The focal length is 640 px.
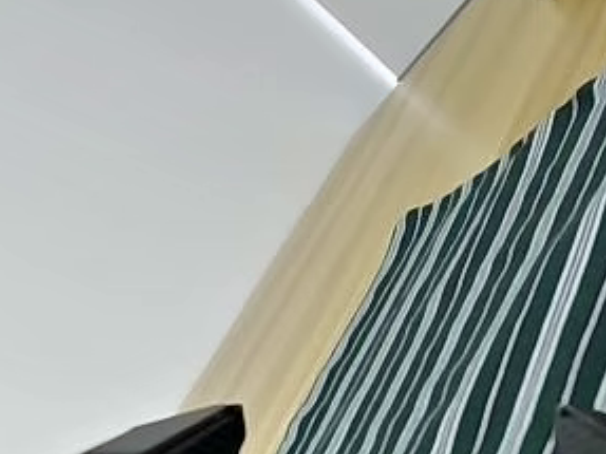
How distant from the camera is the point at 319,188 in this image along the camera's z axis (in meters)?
0.895

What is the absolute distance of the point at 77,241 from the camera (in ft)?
2.458

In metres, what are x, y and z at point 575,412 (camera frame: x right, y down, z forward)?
(0.040, 0.027, 0.086)

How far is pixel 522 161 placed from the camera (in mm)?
379

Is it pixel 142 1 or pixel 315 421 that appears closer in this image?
pixel 315 421

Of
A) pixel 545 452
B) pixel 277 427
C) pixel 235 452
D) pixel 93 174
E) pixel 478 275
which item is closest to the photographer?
pixel 235 452

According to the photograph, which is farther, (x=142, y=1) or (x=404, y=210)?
(x=142, y=1)

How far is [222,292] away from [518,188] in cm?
49.8

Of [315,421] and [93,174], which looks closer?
[315,421]

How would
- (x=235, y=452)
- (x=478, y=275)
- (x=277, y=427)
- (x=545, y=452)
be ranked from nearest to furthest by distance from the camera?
(x=235, y=452)
(x=545, y=452)
(x=478, y=275)
(x=277, y=427)

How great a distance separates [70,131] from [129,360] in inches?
10.42

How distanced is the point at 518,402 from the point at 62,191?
0.642 meters

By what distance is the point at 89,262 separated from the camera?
0.746 m

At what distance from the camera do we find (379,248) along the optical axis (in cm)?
53.8

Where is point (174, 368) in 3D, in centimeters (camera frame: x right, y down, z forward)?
(-14.8, 16.4, 74.3)

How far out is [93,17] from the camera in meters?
0.847

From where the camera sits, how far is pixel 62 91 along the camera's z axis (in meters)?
0.800

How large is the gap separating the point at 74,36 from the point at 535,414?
756mm

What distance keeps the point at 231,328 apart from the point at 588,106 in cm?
54.5

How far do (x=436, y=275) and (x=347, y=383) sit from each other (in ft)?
0.300

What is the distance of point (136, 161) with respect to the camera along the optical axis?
80.8cm

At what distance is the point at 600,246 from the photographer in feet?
0.804

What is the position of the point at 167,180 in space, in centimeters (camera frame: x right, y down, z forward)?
(-15.9, -5.1, 81.6)
